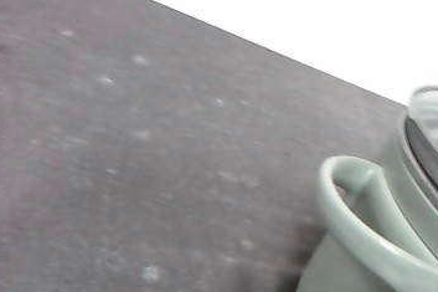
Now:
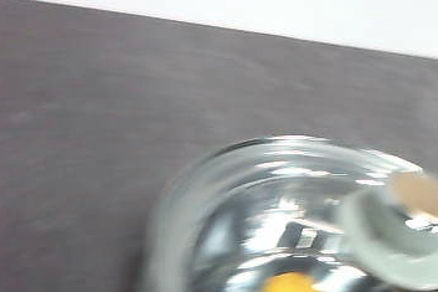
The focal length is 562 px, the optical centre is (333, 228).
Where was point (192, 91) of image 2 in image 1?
[364, 132]
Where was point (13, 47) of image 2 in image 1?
[220, 60]
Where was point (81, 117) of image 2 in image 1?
[269, 118]
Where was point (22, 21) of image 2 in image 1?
[230, 48]
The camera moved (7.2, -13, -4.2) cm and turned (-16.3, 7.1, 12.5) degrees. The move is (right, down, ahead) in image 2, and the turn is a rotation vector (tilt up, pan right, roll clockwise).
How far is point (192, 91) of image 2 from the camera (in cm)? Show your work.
In image 1: (364, 132)
Lens distortion: small
Without the rotation = (364, 132) rotated by (16.3, -7.1, -12.5) degrees = (252, -43)
Shift in y = -43 − 91 = -134 px
Pixels from centre = -43 − 228 = -271 px
Depth = (focal length × move down − pixels from centre × move ahead) ÷ shift = (562 × (-13) − (-271) × (-4.2)) ÷ (-134) = (-7306 − 1138.2) ÷ (-134) = -8444.2 ÷ (-134) = 63.0 cm
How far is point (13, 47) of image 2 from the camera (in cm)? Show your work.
In image 1: (220, 60)
Lens distortion: small
Without the rotation = (220, 60) rotated by (16.3, -7.1, -12.5) degrees = (64, -102)
Shift in y = -102 − 47 = -149 px
Pixels from centre = -102 − 228 = -330 px
Depth = (focal length × move down − pixels from centre × move ahead) ÷ shift = (562 × (-13) − (-330) × (-4.2)) ÷ (-149) = (-7306 − 1386) ÷ (-149) = -8692 ÷ (-149) = 58.3 cm
